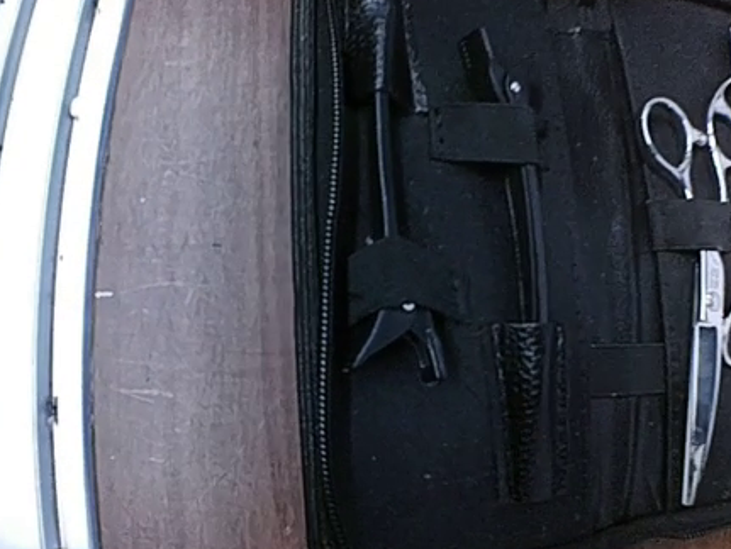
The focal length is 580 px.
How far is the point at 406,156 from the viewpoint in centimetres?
16.5

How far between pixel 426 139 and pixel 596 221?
0.063 metres

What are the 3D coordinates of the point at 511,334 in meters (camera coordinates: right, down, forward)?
(0.042, 0.017, 0.162)

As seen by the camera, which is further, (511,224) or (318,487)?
(511,224)

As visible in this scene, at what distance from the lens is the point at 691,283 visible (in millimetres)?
181

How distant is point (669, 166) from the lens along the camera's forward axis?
7.14 inches

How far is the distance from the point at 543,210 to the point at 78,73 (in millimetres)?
171

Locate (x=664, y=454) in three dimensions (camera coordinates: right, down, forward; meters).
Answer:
(0.104, 0.062, 0.174)

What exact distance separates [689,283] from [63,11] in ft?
0.838

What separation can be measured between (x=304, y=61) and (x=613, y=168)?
0.358 ft

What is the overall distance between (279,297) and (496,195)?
0.242 ft

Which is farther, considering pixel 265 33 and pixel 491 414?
pixel 265 33

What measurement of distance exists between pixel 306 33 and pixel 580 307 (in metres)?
0.120

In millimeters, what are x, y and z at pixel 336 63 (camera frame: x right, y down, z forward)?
(-9, -61, 159)

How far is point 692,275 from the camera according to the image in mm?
181

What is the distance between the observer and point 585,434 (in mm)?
168

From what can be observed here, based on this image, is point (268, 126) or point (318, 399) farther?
point (268, 126)

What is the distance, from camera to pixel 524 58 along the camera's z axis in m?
0.186

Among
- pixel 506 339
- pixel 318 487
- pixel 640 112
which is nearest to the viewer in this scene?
pixel 318 487

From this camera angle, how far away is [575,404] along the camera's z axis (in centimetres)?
16.7

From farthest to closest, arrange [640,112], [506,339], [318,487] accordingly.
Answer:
[640,112] > [506,339] > [318,487]

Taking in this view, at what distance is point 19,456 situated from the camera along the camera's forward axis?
0.534 ft

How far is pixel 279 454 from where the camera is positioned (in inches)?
6.71
